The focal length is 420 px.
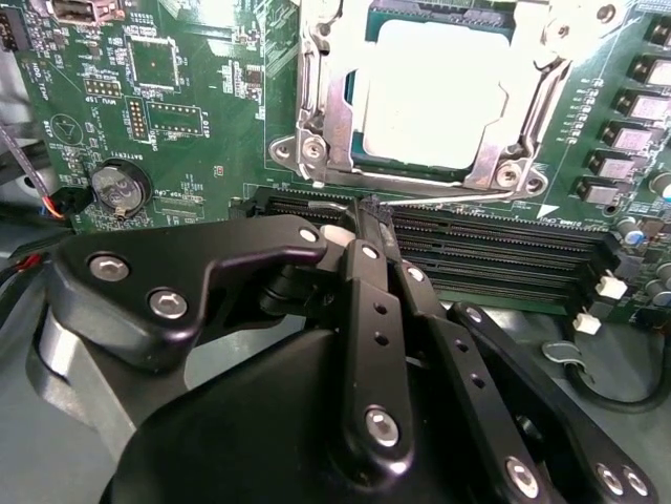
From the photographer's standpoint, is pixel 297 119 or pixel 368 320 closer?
pixel 368 320

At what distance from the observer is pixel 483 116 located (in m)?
0.13

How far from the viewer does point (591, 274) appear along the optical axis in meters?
0.16

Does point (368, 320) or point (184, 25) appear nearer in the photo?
point (368, 320)

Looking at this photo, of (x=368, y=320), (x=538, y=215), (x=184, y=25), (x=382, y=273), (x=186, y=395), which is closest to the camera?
(x=186, y=395)

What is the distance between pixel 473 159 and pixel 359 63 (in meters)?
0.05

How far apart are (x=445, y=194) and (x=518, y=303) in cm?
6.9

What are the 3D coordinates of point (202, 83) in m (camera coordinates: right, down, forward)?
(-0.046, -0.058, 0.144)

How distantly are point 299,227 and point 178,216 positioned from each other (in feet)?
0.28

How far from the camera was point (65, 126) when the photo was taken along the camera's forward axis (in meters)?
0.16

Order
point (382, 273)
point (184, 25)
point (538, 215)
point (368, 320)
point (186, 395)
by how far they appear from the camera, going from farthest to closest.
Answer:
point (538, 215) → point (184, 25) → point (382, 273) → point (368, 320) → point (186, 395)

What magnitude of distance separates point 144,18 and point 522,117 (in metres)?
0.13

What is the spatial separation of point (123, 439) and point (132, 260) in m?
0.03

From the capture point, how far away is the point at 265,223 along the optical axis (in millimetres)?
109

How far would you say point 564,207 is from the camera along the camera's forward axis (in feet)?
0.52

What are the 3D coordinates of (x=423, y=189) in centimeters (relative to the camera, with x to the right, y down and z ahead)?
(3.3, -2.3, 15.6)

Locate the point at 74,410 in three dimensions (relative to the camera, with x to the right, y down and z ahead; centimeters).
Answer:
(-4.6, 2.9, 7.3)

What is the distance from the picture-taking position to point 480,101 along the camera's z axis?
130 millimetres

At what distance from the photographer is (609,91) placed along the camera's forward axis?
0.13 meters

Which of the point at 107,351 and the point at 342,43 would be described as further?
the point at 342,43

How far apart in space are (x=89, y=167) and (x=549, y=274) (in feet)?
0.64

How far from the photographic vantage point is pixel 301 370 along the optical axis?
77 mm

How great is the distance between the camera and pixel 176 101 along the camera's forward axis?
0.15m
